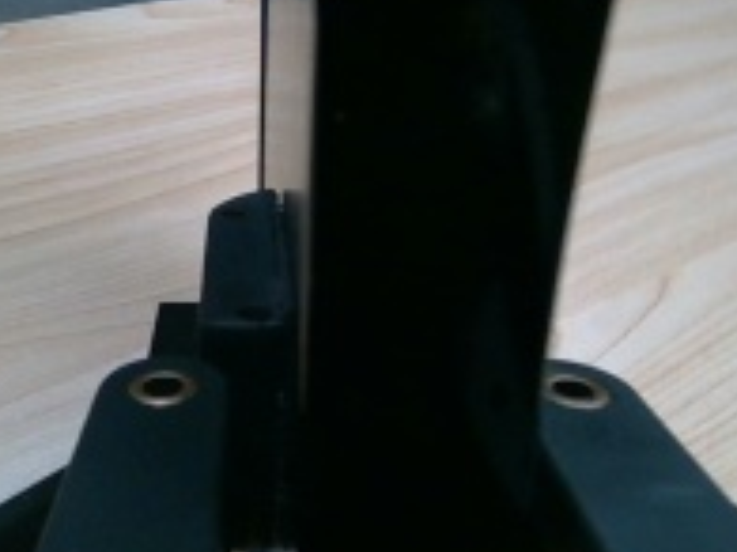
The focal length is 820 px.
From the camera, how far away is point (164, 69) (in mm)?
350

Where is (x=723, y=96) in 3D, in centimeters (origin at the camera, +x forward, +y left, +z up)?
(46.1, -18.5, 9.6)

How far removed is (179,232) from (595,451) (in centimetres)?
23.6

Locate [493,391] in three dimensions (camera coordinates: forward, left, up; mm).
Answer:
(60, -8, -8)

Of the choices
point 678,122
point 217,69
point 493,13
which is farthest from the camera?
point 678,122

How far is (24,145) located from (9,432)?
0.12 metres

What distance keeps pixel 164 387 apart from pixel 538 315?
3.7 centimetres

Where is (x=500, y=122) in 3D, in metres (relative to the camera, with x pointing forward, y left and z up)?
(0.053, -0.008, 0.010)

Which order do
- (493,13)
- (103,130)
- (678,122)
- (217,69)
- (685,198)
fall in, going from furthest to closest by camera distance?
(678,122)
(685,198)
(217,69)
(103,130)
(493,13)

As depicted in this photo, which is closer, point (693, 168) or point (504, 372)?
point (504, 372)

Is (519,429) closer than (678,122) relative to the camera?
Yes

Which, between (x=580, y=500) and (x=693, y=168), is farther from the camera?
(x=693, y=168)

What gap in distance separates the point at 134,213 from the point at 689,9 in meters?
0.39

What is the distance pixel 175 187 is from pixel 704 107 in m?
0.29

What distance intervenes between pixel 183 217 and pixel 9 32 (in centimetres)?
13.2

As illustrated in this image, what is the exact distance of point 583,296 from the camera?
32.8 cm

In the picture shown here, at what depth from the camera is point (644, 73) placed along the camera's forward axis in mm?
456

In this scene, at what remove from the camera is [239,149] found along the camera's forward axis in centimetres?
32.9

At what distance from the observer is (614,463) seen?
72mm

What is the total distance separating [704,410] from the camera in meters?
0.31

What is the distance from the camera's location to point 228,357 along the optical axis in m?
0.08

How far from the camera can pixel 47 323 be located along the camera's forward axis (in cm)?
25.0

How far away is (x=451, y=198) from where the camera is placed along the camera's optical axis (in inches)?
2.14
